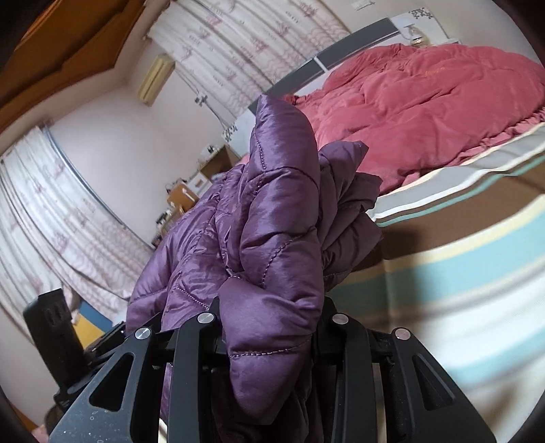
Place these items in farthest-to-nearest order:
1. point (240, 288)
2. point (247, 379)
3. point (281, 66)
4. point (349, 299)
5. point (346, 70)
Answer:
point (281, 66) > point (346, 70) > point (349, 299) > point (240, 288) > point (247, 379)

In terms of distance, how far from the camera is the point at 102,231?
1.483 meters

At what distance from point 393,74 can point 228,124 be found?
216.4 centimetres

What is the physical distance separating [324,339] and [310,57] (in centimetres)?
228.5

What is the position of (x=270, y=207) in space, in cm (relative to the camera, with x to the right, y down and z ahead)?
(-0.1, -0.9, 8.8)

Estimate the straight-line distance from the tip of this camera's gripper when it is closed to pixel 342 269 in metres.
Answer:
0.044

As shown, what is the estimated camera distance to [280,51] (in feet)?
5.100

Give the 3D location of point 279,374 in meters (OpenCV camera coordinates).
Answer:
(0.002, 0.050, 0.061)

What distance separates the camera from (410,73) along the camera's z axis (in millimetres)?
493

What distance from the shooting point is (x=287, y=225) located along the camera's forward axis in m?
0.084

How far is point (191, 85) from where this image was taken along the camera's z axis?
79.37 inches

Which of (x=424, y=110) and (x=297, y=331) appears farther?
(x=424, y=110)

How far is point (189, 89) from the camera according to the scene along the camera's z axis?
81.76 inches

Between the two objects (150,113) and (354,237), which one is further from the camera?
(150,113)

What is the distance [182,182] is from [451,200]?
2.213 meters

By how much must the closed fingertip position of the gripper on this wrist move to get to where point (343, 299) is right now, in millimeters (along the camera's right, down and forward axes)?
(71, 36, 73)

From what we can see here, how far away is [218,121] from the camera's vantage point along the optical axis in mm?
2344

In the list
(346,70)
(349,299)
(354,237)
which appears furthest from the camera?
(346,70)

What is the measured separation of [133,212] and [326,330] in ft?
7.782

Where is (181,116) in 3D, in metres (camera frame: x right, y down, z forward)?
(-1.236, -1.523, 2.373)

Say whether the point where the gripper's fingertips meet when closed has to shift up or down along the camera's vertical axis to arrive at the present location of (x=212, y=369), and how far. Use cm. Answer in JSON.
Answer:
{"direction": "down", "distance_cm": 2.0}

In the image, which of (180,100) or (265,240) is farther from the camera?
(180,100)

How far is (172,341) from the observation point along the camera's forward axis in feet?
0.224

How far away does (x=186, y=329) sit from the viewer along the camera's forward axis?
0.070m

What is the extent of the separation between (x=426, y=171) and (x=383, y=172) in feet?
0.282

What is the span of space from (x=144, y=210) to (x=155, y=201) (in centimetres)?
19.0

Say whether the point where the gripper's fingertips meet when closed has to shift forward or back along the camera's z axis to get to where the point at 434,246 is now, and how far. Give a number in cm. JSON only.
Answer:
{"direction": "forward", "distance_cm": 3.5}
